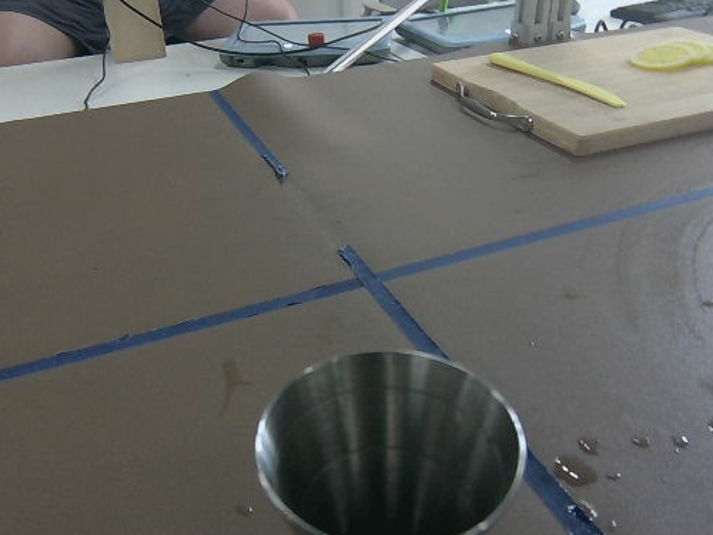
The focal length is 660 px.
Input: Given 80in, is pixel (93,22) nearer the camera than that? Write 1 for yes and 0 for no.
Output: 1
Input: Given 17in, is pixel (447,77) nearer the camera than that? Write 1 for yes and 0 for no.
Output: 0
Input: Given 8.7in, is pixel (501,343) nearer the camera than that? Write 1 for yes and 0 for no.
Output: 0
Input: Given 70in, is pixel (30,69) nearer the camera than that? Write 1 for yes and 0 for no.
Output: 1
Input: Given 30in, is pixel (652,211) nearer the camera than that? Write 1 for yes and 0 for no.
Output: 1
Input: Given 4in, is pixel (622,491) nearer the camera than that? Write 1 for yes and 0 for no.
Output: 0
